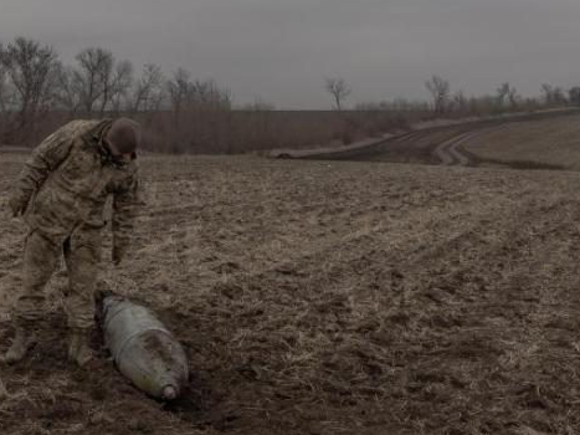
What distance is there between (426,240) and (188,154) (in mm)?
37932

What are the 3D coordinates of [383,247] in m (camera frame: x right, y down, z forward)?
(1.49, 0.49, 11.92)

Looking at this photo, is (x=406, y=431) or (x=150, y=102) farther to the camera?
(x=150, y=102)

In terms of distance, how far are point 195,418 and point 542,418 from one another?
8.76ft

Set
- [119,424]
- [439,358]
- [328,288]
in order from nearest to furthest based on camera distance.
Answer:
[119,424] → [439,358] → [328,288]

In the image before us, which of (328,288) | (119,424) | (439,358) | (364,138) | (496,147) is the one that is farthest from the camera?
(364,138)

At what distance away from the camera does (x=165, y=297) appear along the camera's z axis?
7890mm

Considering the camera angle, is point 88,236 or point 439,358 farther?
point 439,358

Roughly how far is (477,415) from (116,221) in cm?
330

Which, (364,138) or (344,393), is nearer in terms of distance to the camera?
(344,393)

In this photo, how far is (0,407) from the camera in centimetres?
490

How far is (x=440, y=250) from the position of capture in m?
12.0

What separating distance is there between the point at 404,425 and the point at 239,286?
3.59 meters

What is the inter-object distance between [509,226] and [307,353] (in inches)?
368

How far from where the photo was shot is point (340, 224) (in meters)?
14.3

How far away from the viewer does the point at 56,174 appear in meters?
5.69

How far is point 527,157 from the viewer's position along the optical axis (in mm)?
48972

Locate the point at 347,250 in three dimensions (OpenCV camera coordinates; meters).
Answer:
(0.89, 0.52, 11.56)

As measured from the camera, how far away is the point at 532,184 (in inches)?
1021

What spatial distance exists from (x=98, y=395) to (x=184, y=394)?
27.0 inches

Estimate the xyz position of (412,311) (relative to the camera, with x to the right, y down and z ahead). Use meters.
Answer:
(1.37, 1.05, 8.37)

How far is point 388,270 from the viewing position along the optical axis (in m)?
10.3

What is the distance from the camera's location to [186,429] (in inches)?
195
